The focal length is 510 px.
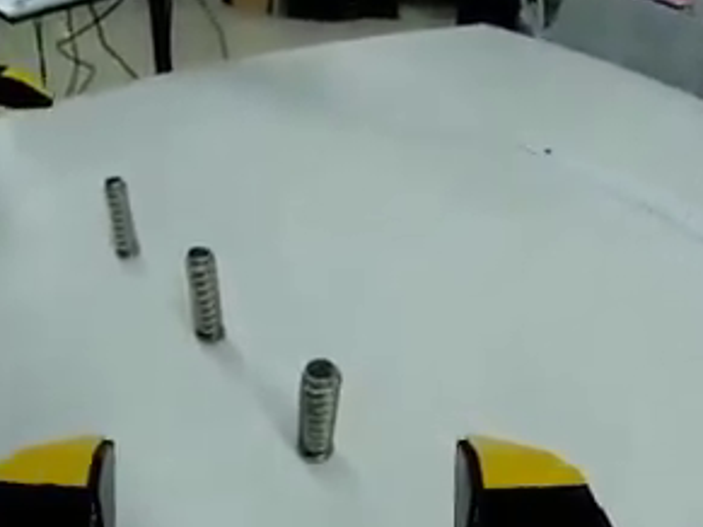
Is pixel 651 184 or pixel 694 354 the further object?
pixel 651 184

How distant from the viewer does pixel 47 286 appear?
0.971ft

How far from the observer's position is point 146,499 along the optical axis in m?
0.192

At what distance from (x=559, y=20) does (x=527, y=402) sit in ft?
3.763

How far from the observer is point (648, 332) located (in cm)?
30.0

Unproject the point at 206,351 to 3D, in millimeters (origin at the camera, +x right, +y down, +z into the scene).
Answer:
(-77, 49, 268)

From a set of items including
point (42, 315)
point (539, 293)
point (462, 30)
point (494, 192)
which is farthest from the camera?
point (462, 30)

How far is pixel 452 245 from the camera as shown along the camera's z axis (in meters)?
0.369

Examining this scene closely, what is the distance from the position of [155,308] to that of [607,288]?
30.5 centimetres

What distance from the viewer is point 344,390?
0.836 ft

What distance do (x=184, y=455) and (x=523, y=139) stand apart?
0.485 m

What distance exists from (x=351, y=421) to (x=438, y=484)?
0.053 m

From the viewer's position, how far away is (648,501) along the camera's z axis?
20.1 centimetres

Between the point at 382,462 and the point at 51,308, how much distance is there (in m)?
0.219

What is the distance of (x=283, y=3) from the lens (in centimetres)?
444.1

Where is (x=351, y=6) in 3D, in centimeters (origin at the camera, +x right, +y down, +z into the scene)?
(6.9, -248.8, 456.1)

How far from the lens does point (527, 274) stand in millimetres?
345

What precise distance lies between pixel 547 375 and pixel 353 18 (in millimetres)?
4982

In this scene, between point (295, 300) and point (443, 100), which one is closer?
point (295, 300)

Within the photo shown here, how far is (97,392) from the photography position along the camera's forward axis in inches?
9.27

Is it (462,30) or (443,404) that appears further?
(462,30)

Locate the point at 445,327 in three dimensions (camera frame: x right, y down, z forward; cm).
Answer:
(5.6, 3.8, 29.8)

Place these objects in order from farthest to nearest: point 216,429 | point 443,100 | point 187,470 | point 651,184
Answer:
1. point 443,100
2. point 651,184
3. point 216,429
4. point 187,470
